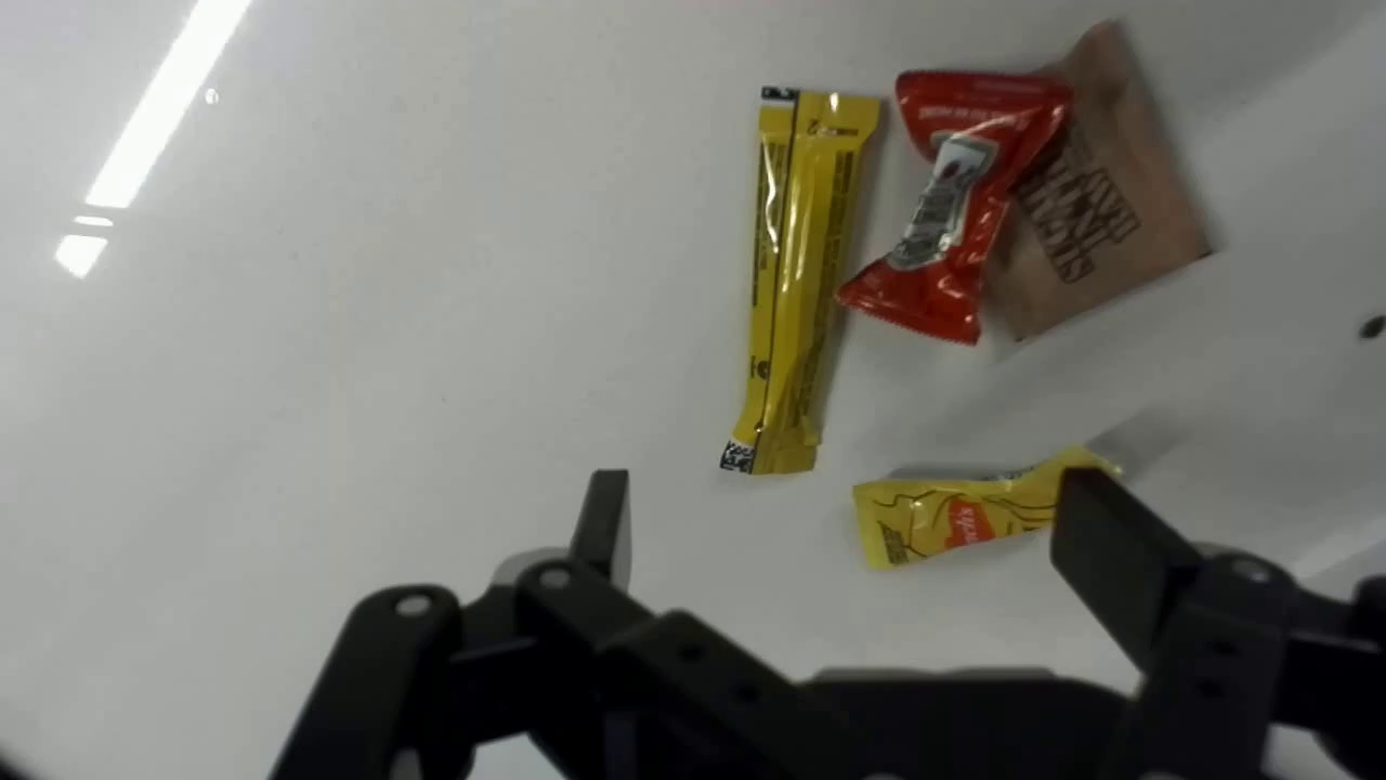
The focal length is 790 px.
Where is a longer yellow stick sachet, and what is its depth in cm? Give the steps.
Pixel: (796, 283)
Edges: (779, 474), (822, 91)
Apparent span = sqrt((822 - 779)^2 + (474 - 91)^2) = 385 px
True span: about 11.0 cm
Distance from the camera = focal length * true span / apparent span = 790 * 11.0 / 385 = 22.6 cm
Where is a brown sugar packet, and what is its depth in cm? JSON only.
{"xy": [1099, 218], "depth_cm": 19.4}
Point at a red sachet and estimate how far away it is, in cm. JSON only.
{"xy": [953, 206], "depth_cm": 19.3}
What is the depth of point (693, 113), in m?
0.206
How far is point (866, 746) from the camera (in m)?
0.074
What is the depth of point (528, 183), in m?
0.221
